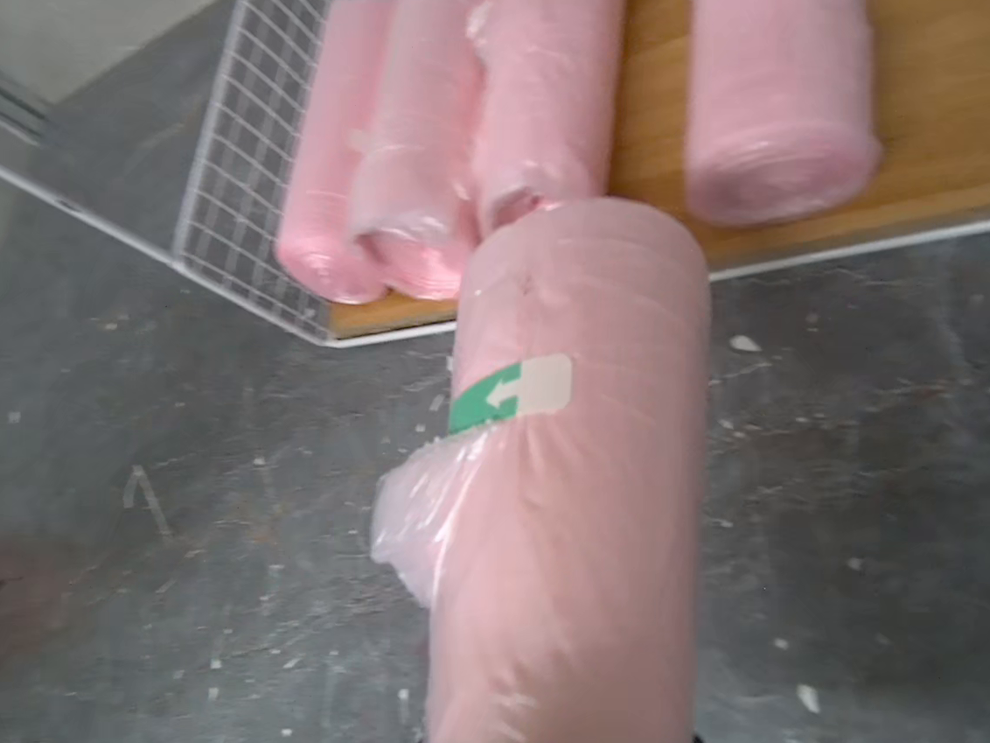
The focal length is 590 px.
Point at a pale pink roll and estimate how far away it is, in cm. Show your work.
Pixel: (784, 147)
Edges: (690, 61), (872, 61)
Size in pixels = 872 − 690 = 182 px
Real size ≈ 5.2 cm
Depth = focal length × real size / size in pixels = 590 × 5.2 / 182 = 16.9 cm
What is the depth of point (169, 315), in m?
0.390
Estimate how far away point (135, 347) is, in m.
0.401
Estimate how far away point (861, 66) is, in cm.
16.1
